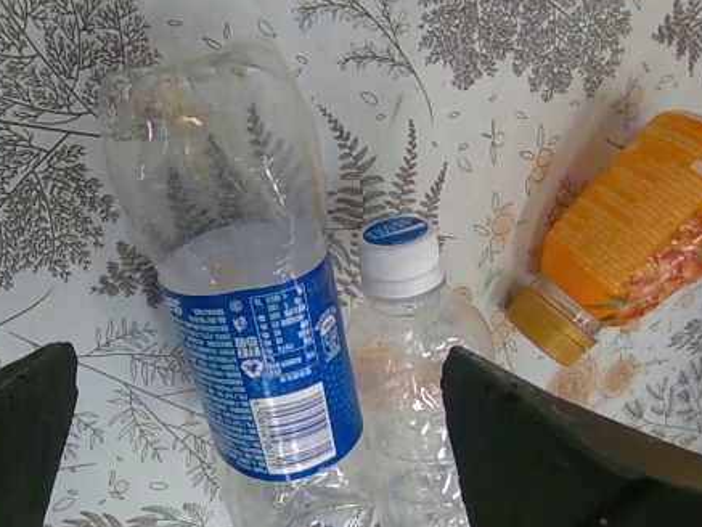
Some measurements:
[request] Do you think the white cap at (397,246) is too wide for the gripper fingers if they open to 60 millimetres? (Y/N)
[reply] N.
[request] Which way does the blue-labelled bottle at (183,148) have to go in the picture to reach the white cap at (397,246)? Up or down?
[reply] Down.
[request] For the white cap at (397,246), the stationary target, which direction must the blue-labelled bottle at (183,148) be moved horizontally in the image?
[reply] Right.
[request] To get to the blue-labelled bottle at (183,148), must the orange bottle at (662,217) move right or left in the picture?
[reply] Left.
